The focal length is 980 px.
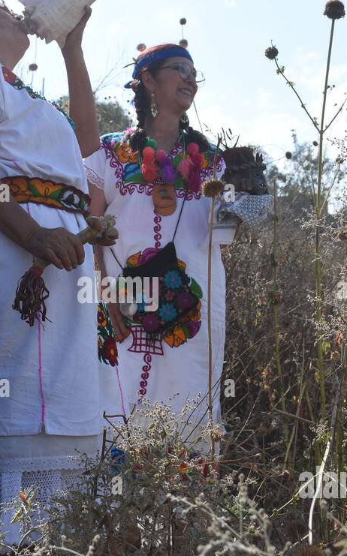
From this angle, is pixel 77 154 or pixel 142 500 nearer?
pixel 142 500

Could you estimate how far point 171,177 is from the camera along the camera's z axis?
3935 millimetres

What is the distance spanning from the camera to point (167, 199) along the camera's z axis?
12.8ft

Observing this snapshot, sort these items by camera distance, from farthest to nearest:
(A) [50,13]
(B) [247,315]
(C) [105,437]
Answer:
(B) [247,315] → (A) [50,13] → (C) [105,437]

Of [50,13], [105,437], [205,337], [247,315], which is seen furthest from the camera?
[247,315]

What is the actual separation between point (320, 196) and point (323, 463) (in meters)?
0.84

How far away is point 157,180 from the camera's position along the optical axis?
392 cm

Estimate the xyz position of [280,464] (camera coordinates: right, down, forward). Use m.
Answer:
(0.34, 0.59, 3.09)

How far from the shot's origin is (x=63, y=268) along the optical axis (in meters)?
2.53

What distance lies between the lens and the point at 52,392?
2555 mm

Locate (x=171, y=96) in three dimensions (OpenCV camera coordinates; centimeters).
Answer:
(-1, -73, 400)

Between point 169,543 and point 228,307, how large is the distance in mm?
2650

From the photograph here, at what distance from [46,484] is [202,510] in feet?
3.41

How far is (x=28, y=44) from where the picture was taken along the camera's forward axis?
294 centimetres

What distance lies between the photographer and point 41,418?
2.51 m

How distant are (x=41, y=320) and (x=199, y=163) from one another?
157 centimetres

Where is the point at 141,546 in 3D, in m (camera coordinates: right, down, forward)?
(-0.07, 0.58, 2.08)

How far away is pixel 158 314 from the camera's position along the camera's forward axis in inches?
150

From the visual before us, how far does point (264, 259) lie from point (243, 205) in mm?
1193

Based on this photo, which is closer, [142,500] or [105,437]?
[142,500]

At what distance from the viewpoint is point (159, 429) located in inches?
86.3

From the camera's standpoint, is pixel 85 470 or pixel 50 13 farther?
pixel 50 13

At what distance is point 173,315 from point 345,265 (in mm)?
1001
